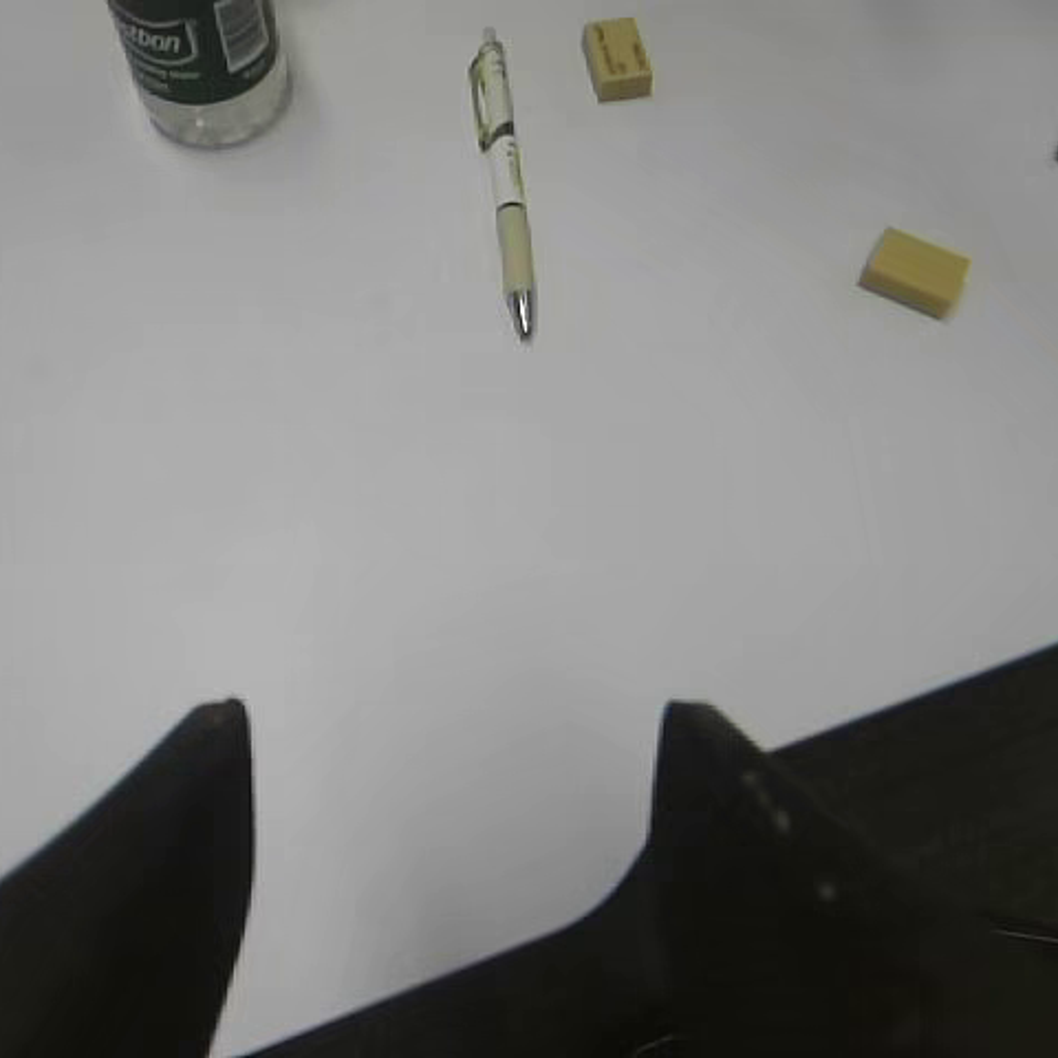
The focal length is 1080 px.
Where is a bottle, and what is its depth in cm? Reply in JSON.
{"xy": [208, 60], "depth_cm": 38.9}
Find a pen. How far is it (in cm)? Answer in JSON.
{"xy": [492, 98], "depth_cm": 42.8}
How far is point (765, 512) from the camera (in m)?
0.36
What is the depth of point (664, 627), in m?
0.34
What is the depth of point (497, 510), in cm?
35.9
